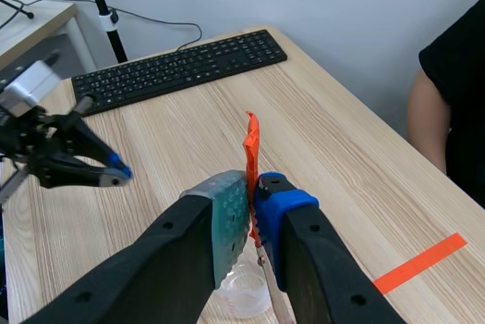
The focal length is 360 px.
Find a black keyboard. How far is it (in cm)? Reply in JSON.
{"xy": [181, 68], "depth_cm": 72.7}
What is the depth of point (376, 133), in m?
0.623
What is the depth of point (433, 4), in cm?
77.5
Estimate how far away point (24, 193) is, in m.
0.537
